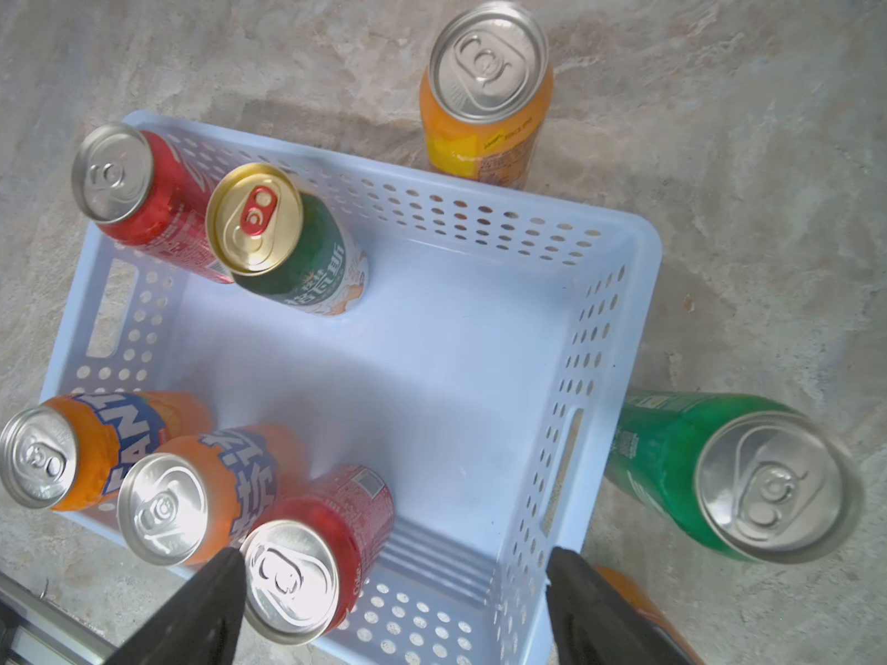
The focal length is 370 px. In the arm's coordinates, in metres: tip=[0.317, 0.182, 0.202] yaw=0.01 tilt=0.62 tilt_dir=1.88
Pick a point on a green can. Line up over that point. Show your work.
Green can: pixel (743, 484)
Where the gripper would land: (448, 458)
Gap right in the image ≈ 0.124 m
Gap up in the image ≈ 0.009 m, ignoring height (the point only appears below the landing spot because of the viewpoint)
Image right, in the arm's axes = (cos(yaw), sin(yaw)) = (cos(0.01), sin(0.01)) = (1.000, 0.010)
Image up, in the arm's axes = (-sin(yaw), cos(yaw)) = (-0.010, 1.000)
Move = gap right × image right + gap up × image up = 0.124 × (1.000, 0.010) + 0.009 × (-0.010, 1.000) = (0.124, 0.010) m
Target = tip + move = (0.317, 0.182) + (0.124, 0.010) = (0.441, 0.192) m
Distance to move = √(0.124² + 0.010²) = 0.124 m
Lined up already (within 0.02 m)? 0.124 ≥ 0.02, so no
